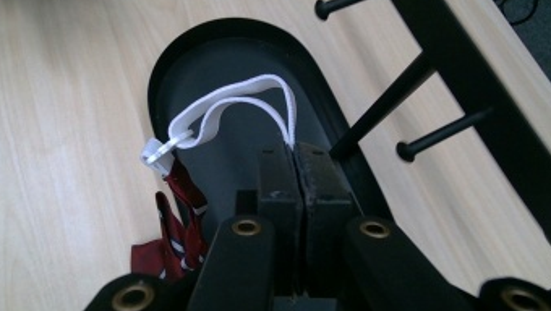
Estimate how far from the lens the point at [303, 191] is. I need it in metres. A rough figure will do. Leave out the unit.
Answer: 0.08
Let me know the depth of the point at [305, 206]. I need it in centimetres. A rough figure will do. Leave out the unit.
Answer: 8
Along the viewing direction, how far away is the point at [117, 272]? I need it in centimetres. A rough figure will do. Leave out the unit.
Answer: 27
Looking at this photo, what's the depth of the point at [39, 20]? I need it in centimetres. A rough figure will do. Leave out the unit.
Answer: 32
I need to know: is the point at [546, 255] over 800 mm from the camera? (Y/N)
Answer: N
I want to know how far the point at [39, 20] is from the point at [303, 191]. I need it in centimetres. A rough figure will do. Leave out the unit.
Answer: 36
